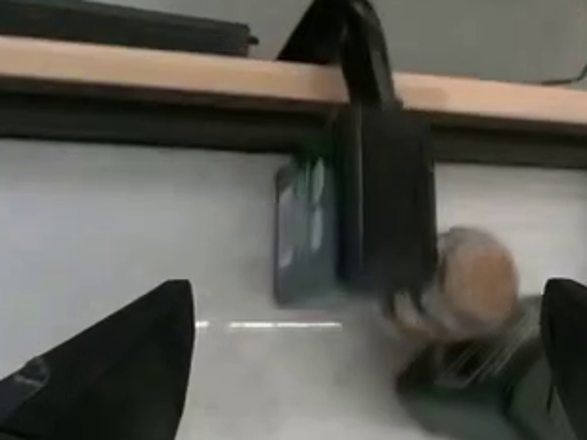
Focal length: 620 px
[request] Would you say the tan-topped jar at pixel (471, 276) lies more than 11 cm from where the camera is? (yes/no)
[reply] yes
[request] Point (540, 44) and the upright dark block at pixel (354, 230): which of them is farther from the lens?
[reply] point (540, 44)
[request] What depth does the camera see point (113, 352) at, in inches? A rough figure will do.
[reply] 3 in
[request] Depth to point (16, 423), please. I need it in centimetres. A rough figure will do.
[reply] 6 cm
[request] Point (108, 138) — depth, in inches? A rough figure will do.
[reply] 10 in
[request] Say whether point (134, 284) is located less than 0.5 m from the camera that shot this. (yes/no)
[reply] yes
